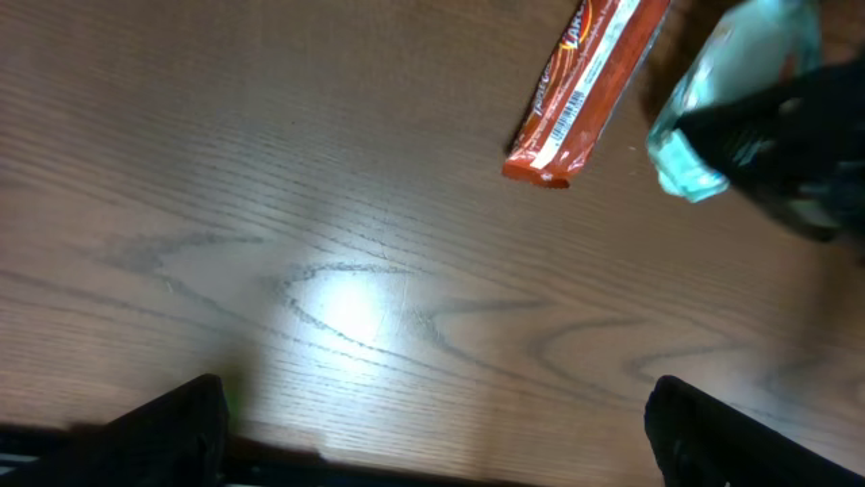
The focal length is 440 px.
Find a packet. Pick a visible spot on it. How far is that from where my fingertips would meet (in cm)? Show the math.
Where the fingertips would meet: at (430, 399), depth ≈ 9.5 cm
Packet: at (611, 31), depth ≈ 25.2 cm
Forward = object depth - fingertip depth = 25.2 - 9.5 = 15.7 cm
Right of the fingertips ≈ 10.3 cm
Down from the fingertips ≈ -15.7 cm
Distance = sqrt(forward^2 + right^2 + down^2) = sqrt(15.7^2 + 10.3^2 + (-15.7)^2) = 24.5 cm
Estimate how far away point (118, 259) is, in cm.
29.7
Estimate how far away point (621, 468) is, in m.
0.43
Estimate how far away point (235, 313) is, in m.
0.32
